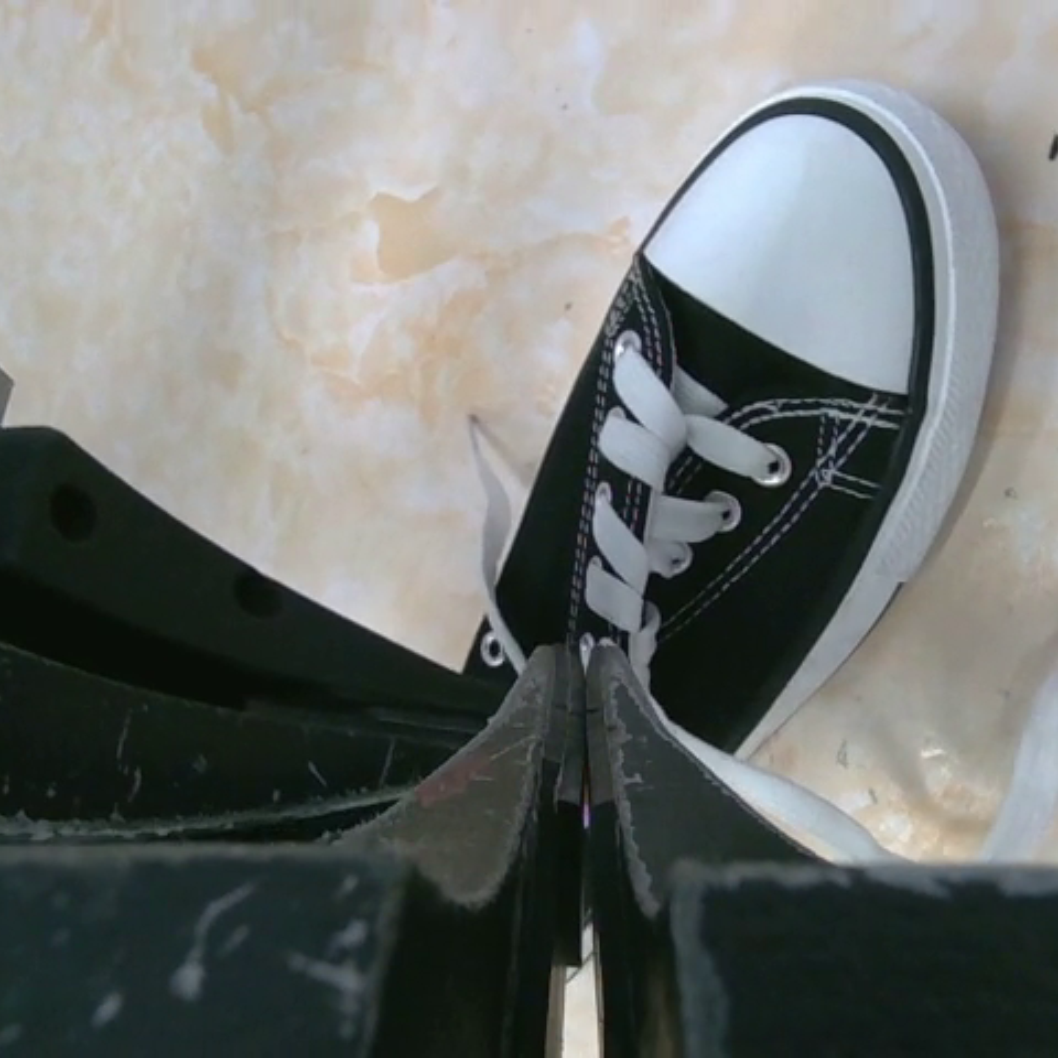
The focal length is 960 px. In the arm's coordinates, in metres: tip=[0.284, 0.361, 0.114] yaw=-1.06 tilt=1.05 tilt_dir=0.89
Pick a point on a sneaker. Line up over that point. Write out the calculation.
Sneaker: at (761, 446)
Where the gripper would land: (765, 648)
Error right in the image ≈ 0.005 m
Error up in the image ≈ 0.043 m
Image right, in the arm's axes = (cos(yaw), sin(yaw)) = (cos(-1.06), sin(-1.06)) = (0.489, -0.872)
Image up, in the arm's axes = (-sin(yaw), cos(yaw)) = (0.872, 0.489)
Move = error right · image right + error up · image up = 0.005 · (0.489, -0.872) + 0.043 · (0.872, 0.489) = (0.040, 0.017) m
Target = tip + move = (0.284, 0.361) + (0.040, 0.017) = (0.324, 0.378) m
Distance to move = √(0.040² + 0.017²) = 0.043 m
Lined up before the move (within 0.02 m)? 0.043 ≥ 0.02, so no
